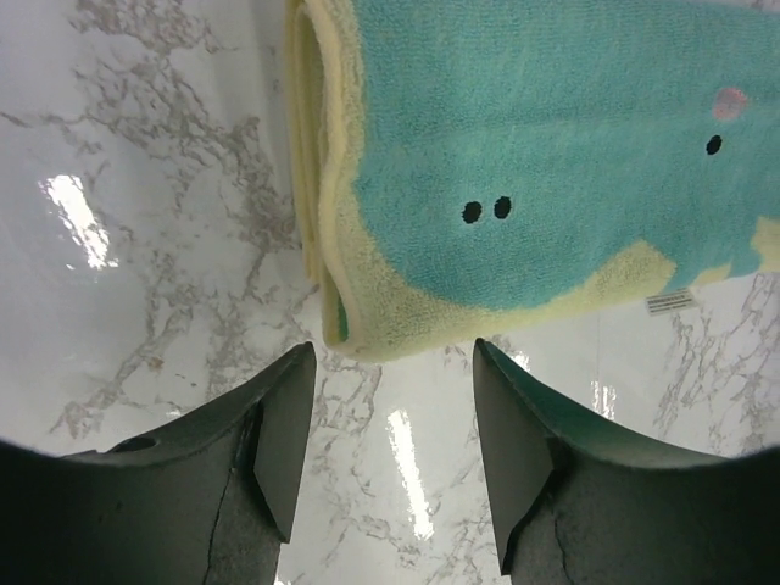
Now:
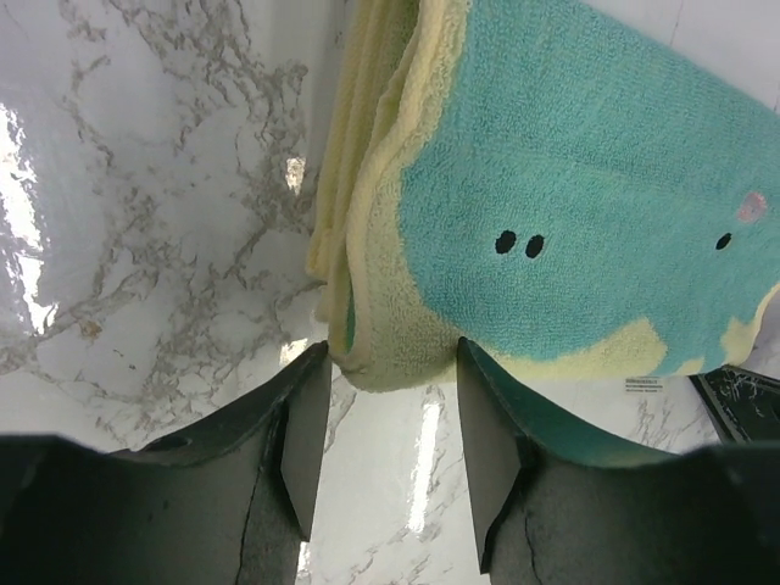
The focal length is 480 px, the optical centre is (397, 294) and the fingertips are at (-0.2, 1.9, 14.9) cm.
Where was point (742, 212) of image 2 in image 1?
[719, 112]
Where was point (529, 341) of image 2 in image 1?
[518, 293]
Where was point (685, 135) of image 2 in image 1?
[624, 64]
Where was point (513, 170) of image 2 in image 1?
[455, 151]
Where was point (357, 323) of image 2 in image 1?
[348, 314]
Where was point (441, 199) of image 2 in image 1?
[397, 195]
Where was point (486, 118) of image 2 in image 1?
[410, 120]
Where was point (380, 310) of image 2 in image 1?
[365, 300]
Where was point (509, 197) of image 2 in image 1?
[461, 174]
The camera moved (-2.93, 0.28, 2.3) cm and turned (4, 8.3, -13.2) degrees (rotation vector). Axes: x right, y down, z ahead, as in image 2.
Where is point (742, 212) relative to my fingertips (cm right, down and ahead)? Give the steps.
In image 1: (719, 112)
Lens distortion: small
Without the rotation = (719, 112) rotated by (-4, -8.3, 13.2) degrees = (648, 225)
Parallax in x = 648 − 742 = -94 px
Pixels from centre = 648 − 397 = 251 px
Depth = (focal length × move right − pixels from centre × move ahead) ÷ parallax = (480 × (-2.93) − 251 × 2.3) ÷ (-94) = (-1406.4 − 577.3) ÷ (-94) = -1983.7 ÷ (-94) = 21.1 cm
Right of the camera ≈ 15.4 cm
Down from the camera ≈ -3.7 cm
From the fingertips = (right, down, depth) − fingertips = (15.4, -3.7, 21.1) − (-0.2, 1.9, 14.9) = (15.6, -5.6, 6.2) cm
Is that point where the fingertips would close? no
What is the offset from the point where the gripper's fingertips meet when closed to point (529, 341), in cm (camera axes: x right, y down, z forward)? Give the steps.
In image 1: (518, 293)
Lens distortion: small
Without the rotation = (518, 293) rotated by (-4, -8.3, 13.2) degrees = (440, 345)
Parallax in x = 440 − 529 = -89 px
Pixels from centre = 440 − 397 = 43 px
Depth = (focal length × move right − pixels from centre × move ahead) ÷ parallax = (480 × (-2.93) − 43 × 2.3) ÷ (-89) = (-1406.4 − 98.9) ÷ (-89) = -1505.3 ÷ (-89) = 16.9 cm
Right of the camera = (x − centre x) × depth ÷ focal length = (529 − 397) × 16.9 ÷ 480 = 4.6 cm
Down from the camera = (y − centre y) × depth ÷ focal length = (341 − 294) × 16.9 ÷ 480 = 1.7 cm
From the fingertips = (right, down, depth) − fingertips = (4.6, 1.7, 16.9) − (-0.2, 1.9, 14.9) = (4.8, -0.2, 2.0) cm
Is that point where the fingertips would close? maybe
